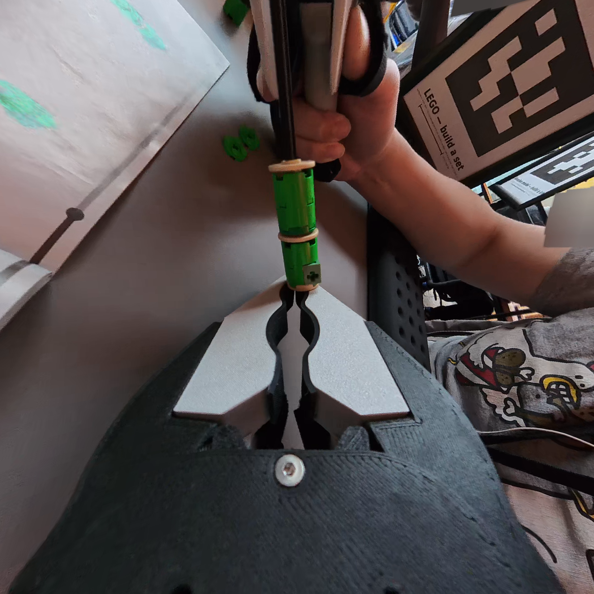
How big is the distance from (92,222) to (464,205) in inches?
12.78

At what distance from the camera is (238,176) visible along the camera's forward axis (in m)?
0.163

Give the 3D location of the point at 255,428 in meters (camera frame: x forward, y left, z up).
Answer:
(0.075, 0.013, -0.040)

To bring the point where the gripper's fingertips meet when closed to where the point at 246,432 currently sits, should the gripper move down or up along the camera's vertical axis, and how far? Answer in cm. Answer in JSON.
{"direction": "down", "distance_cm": 5.3}

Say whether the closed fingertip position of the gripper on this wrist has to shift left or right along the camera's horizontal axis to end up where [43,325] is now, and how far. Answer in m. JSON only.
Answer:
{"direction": "left", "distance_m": 0.082}

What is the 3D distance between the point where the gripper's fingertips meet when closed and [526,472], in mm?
270

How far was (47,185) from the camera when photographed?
0.089m

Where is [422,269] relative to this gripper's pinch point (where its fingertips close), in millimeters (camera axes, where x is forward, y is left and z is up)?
(1593, -881, 180)

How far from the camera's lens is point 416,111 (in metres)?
0.486

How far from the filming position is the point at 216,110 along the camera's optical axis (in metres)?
0.163

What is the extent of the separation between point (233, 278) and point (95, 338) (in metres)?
0.067

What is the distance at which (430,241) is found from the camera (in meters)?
0.294

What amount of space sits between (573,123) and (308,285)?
0.578 m

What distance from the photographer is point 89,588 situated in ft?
0.122

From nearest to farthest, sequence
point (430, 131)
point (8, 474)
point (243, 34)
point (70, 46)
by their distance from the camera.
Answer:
point (8, 474) → point (70, 46) → point (243, 34) → point (430, 131)

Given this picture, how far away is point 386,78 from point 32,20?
6.63 inches

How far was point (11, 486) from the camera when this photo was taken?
2.69 inches

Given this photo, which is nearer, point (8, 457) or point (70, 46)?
point (8, 457)

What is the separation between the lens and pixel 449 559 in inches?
1.56

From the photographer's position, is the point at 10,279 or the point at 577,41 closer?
the point at 10,279

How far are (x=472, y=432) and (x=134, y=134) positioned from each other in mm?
173

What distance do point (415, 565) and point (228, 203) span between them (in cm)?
16.0

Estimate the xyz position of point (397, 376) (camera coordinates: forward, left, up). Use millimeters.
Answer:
(74, -30, -23)

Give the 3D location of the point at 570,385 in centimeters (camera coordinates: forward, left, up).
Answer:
(23.0, -25.2, -8.2)

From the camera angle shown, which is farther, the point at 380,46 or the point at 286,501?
the point at 380,46

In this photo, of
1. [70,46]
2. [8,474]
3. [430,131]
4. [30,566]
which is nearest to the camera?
[30,566]

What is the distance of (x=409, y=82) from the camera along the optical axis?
46.7cm
